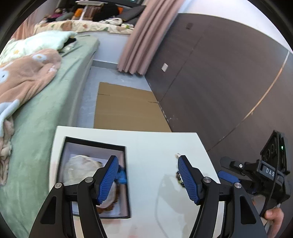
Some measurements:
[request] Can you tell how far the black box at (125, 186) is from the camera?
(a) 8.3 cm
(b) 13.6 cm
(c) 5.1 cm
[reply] (b)
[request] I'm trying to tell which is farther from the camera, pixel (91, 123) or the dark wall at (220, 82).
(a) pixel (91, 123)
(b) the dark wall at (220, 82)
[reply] (a)
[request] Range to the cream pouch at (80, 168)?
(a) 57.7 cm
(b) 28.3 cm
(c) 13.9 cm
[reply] (c)
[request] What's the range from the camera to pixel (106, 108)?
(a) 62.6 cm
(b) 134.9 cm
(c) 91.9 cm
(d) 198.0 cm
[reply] (c)
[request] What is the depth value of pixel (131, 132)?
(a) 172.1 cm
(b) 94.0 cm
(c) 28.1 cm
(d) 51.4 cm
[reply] (c)
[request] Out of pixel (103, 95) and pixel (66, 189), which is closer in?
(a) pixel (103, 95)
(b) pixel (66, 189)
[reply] (b)
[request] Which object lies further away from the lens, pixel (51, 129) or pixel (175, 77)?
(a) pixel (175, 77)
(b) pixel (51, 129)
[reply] (a)
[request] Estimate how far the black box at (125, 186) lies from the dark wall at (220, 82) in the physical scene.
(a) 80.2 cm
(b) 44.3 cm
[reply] (a)
